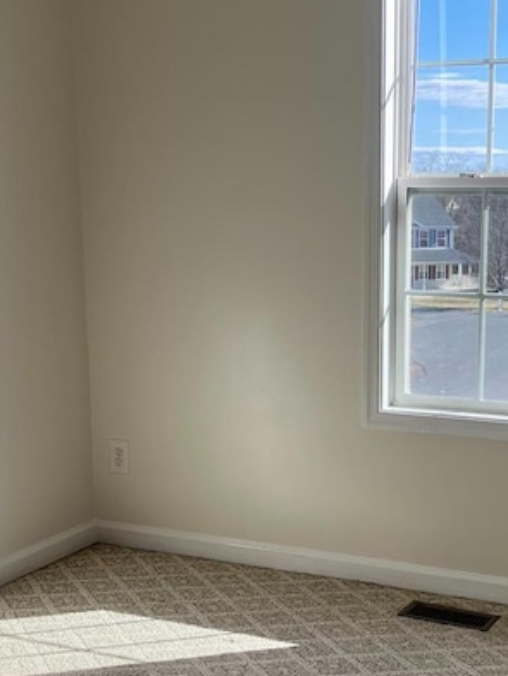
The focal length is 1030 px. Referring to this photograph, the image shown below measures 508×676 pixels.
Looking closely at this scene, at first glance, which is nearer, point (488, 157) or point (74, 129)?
point (488, 157)

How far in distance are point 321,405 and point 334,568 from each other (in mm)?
606

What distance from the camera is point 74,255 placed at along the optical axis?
4.11 m

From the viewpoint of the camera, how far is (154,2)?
3853 millimetres

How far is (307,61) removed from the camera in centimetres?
358

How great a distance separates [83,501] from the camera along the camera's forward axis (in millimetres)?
4231

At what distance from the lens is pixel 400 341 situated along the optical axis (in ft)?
11.9

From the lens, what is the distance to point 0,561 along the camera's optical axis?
12.6 feet

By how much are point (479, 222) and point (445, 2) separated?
2.44ft

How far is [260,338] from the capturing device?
150 inches

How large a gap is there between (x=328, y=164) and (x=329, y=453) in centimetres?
103

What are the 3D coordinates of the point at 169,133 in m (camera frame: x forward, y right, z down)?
(3.89, -0.31, -0.76)

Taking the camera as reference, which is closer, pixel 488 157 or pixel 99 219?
pixel 488 157

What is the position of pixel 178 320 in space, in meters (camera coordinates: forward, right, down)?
(3.98, -0.28, -0.06)

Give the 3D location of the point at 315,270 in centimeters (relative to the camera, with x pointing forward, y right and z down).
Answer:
(367, 22, -24)

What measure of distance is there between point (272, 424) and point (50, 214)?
3.78ft

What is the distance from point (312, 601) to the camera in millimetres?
3548

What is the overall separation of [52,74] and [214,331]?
1.13m

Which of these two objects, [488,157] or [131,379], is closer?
[488,157]

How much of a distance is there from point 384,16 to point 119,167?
1.19 metres

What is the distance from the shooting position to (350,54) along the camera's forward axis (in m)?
3.50
